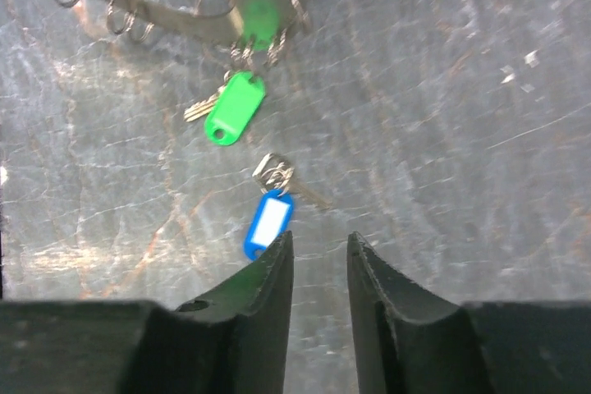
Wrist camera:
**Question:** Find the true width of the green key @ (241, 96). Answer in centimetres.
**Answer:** 2.2cm

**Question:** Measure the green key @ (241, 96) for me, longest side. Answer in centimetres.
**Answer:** 4.6cm

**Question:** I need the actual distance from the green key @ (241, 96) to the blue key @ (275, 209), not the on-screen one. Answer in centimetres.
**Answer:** 7.3cm

